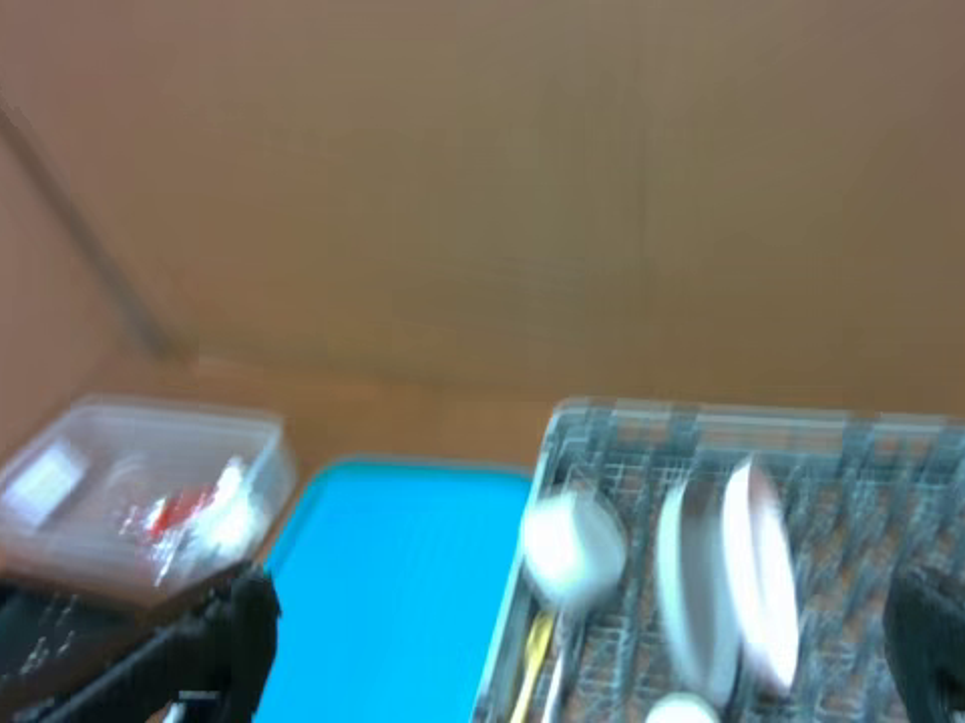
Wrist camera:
Would moving the gripper 700mm in its pointing direction leave it still before the white plate located at (x=686, y=609)? (yes/no)
Answer:
no
How much should the claw move across and up or down to aim at the white plate located at (x=686, y=609)?
Answer:
right: 80mm / down: 310mm
